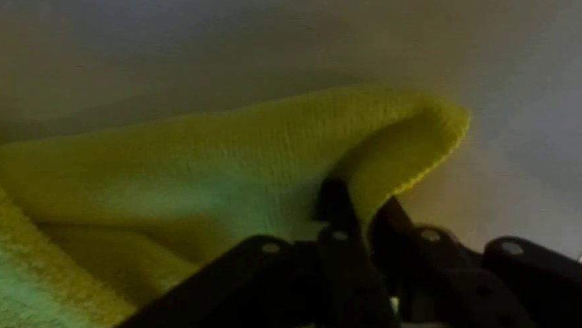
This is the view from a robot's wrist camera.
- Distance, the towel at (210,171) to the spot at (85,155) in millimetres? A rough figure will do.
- They're about 45 millimetres apart.
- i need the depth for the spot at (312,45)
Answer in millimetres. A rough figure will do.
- 163 millimetres, roughly.
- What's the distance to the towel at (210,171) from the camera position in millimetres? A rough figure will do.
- The depth is 162 millimetres.
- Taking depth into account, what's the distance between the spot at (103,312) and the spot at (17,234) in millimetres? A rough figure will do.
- Roughly 40 millimetres.
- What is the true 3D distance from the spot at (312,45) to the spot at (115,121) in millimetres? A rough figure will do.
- I get 77 millimetres.
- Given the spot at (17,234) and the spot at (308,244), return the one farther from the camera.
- The farther one is the spot at (17,234).
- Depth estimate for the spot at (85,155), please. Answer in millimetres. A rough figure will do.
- Close to 166 millimetres.
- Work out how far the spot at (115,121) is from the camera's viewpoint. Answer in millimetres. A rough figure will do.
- 176 millimetres, roughly.
